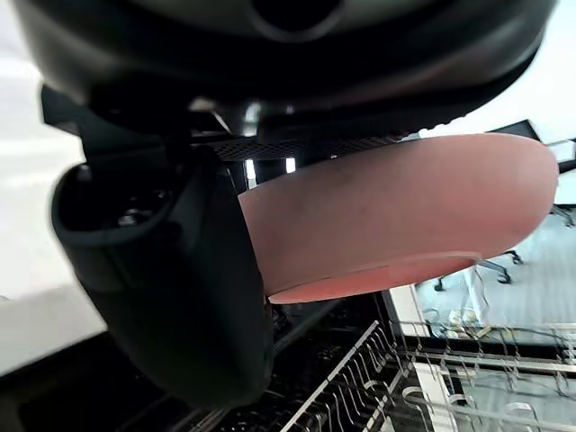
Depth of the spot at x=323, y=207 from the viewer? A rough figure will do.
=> Approx. 9 cm
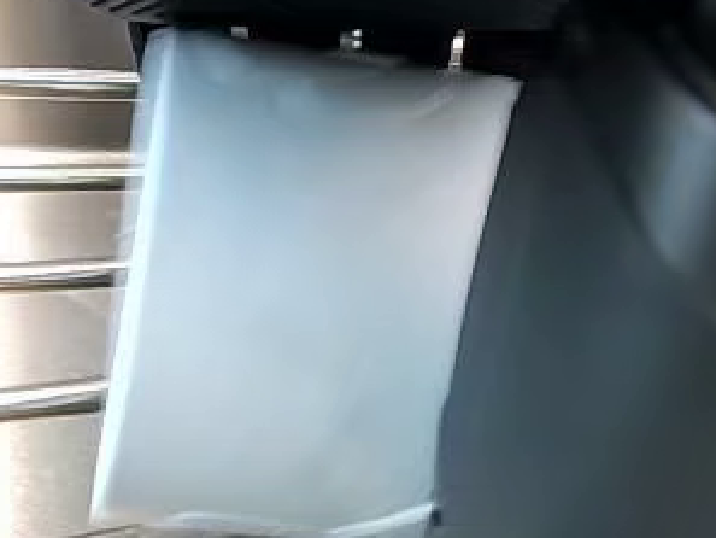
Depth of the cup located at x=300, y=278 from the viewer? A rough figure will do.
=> Approx. 7 cm
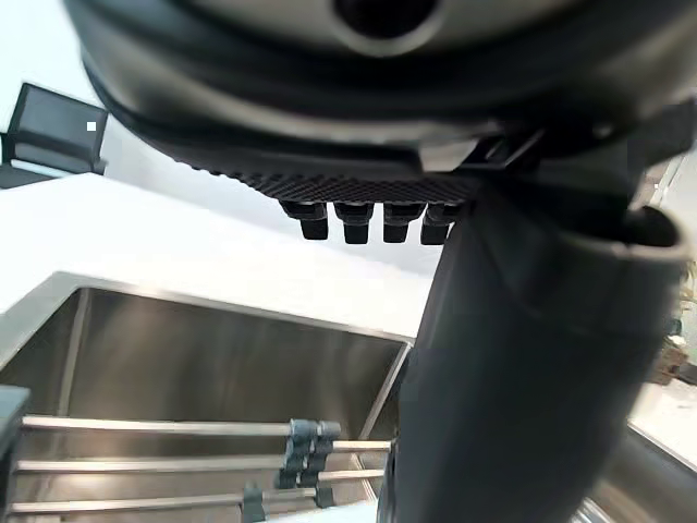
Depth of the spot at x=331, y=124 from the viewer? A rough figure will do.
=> Approx. 5 cm
